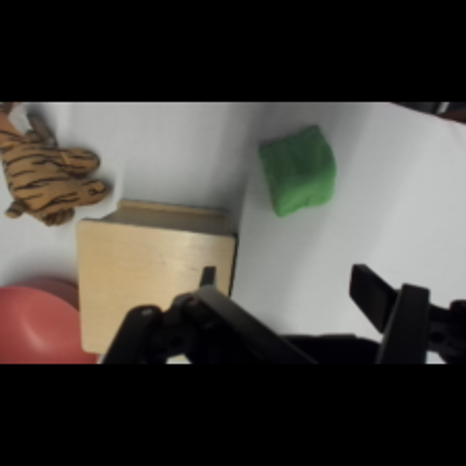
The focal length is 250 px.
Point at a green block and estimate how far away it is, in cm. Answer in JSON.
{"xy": [300, 171], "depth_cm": 28.7}
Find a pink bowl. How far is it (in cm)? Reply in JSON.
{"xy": [36, 325], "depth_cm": 37.6}
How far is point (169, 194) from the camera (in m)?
0.333
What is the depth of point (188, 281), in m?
0.256
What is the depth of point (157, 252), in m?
0.247
